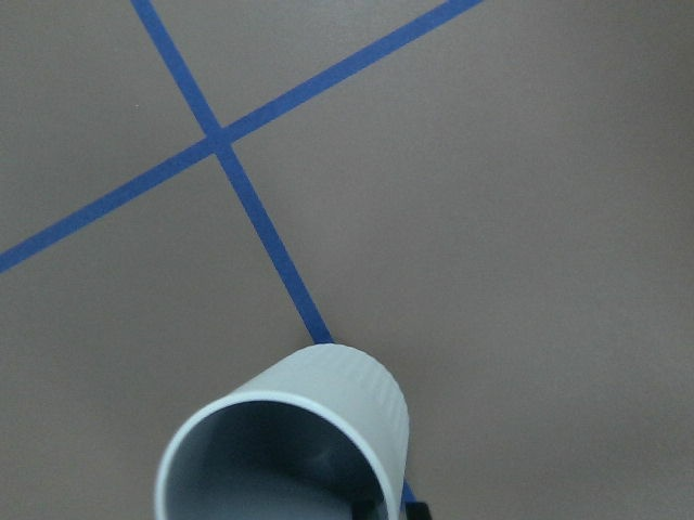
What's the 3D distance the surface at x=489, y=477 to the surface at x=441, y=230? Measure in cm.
13.2 centimeters.
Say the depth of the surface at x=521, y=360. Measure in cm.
26.4 centimeters.
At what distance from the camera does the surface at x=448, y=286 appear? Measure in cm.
26.8 centimeters.
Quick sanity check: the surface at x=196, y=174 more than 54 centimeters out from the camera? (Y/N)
N.
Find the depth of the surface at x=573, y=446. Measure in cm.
26.0 centimeters.
